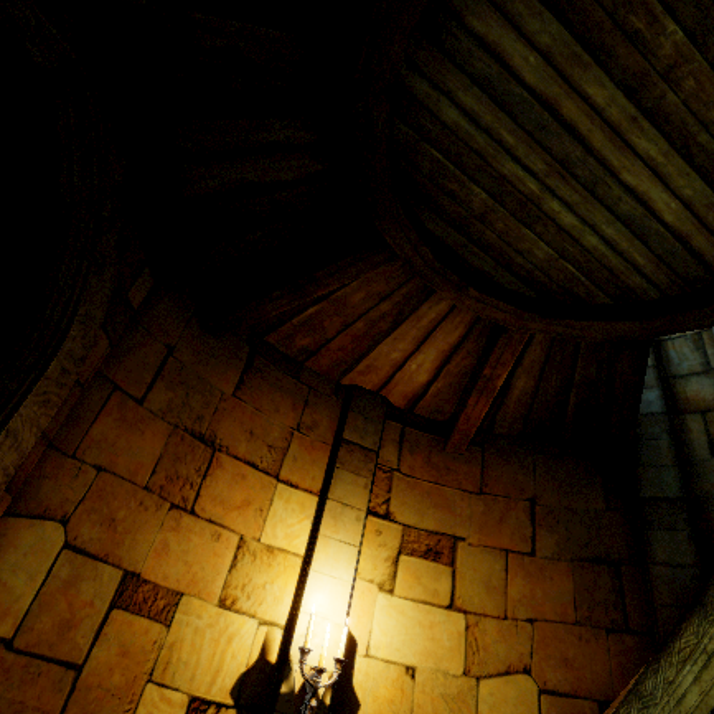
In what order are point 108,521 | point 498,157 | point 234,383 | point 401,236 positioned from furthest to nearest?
point 234,383, point 108,521, point 401,236, point 498,157

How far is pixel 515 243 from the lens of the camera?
4.17 meters

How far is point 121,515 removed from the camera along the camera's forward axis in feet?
15.1

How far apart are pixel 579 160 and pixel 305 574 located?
4.45 metres

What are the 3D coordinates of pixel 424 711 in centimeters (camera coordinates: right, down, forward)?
(64, 327, 516)

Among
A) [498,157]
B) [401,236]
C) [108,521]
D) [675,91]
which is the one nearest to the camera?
[675,91]

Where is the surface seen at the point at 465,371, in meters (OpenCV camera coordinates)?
(1.26, 0.15, 6.06)

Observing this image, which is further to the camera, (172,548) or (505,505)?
(505,505)

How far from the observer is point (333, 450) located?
244 inches

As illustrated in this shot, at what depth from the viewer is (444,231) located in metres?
4.22

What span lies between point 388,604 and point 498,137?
4592 millimetres

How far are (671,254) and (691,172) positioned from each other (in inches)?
28.9

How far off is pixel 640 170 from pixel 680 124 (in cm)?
37

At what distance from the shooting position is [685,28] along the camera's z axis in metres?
2.76

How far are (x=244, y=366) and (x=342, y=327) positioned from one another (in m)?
1.18

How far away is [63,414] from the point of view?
4340 mm

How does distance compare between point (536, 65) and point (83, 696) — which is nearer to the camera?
point (536, 65)

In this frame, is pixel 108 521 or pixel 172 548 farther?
pixel 172 548

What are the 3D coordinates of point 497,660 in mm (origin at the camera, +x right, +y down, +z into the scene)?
(1404, 2994, 5447)

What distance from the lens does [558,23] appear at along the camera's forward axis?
288 centimetres

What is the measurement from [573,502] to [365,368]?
9.62 ft

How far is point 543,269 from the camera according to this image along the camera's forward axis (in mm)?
4320

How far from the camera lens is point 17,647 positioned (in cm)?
387
